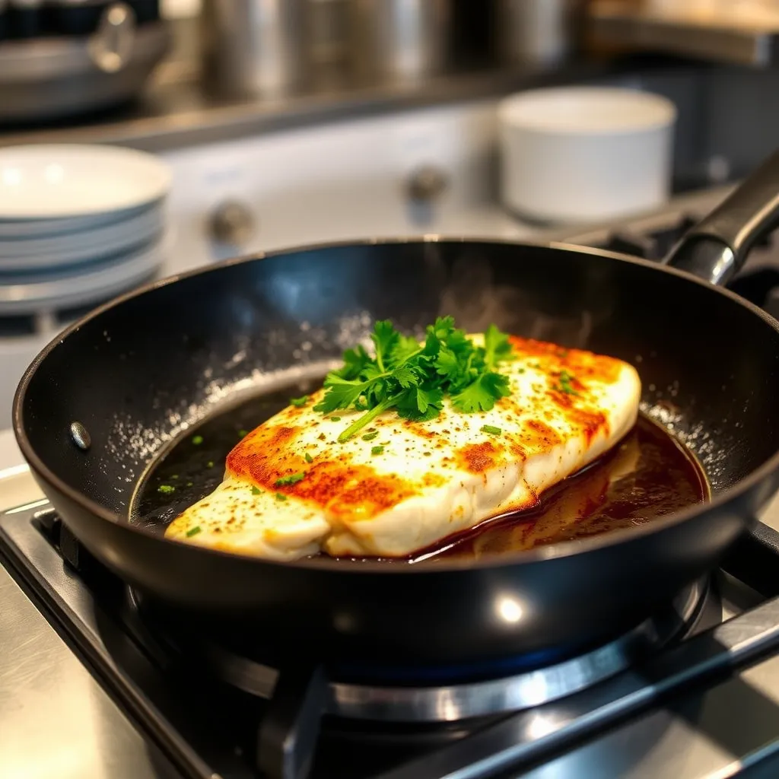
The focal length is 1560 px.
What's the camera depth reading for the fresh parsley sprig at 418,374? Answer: 22.7 in
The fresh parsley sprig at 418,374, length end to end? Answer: 3.0 in
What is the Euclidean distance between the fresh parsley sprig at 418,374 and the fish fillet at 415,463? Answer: 1.8 in
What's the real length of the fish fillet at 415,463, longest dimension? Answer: 6.8 in
